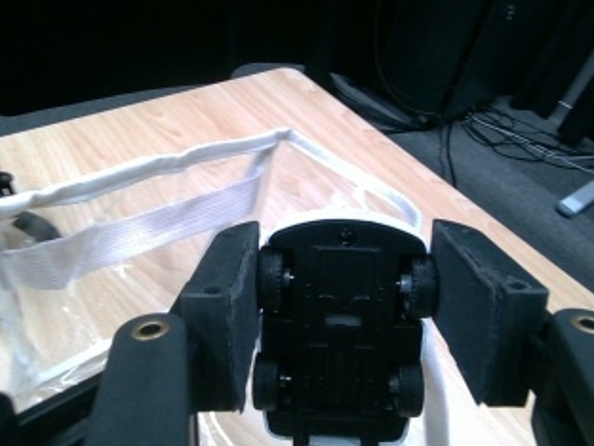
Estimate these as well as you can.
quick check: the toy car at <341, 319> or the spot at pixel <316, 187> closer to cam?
toy car at <341, 319>
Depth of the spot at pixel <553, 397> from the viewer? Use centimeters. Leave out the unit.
6.4
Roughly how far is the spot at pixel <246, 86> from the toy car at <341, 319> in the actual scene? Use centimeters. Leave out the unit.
56.3
